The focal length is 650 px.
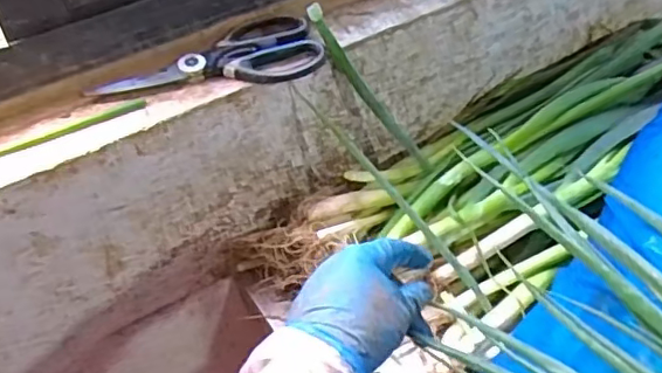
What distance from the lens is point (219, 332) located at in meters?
0.75

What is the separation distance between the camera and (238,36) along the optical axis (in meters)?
0.59

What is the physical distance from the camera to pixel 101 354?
64.9 centimetres

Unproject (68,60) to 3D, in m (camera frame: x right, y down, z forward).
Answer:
(-0.215, -0.103, 0.527)

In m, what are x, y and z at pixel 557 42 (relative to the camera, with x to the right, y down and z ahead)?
(0.268, -0.171, 0.783)

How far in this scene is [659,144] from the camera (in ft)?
2.04

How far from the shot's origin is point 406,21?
2.024 feet

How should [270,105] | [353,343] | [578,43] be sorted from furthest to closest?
1. [578,43]
2. [270,105]
3. [353,343]

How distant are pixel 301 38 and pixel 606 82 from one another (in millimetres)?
372

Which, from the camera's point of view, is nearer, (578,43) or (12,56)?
(12,56)

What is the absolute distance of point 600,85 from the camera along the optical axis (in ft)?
2.43

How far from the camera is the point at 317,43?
575 millimetres

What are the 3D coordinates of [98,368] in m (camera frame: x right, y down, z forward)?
(-0.238, 0.187, 0.661)

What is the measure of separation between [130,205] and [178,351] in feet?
0.79

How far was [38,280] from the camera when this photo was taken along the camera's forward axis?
1.777 feet

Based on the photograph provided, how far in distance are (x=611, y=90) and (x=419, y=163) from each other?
24.7cm

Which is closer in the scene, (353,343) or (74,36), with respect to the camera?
(353,343)

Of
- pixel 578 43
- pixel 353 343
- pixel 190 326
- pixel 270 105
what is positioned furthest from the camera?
pixel 578 43

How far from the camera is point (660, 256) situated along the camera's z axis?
0.49 metres

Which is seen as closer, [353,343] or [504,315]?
[353,343]

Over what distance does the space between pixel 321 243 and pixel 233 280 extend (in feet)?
0.47

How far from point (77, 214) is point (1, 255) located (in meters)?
0.06

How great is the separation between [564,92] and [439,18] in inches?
7.52
